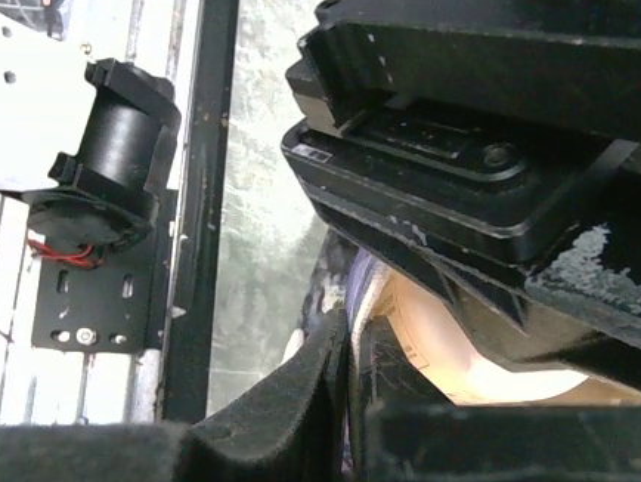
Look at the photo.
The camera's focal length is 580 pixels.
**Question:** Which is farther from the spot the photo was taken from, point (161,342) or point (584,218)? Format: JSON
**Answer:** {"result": "point (161,342)"}

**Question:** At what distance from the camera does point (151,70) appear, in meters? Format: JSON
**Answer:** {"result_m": 0.452}

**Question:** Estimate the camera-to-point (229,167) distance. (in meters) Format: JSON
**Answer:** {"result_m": 0.445}

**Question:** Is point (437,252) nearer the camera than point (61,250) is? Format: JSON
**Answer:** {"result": true}

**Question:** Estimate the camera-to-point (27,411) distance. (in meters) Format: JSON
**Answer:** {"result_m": 0.387}

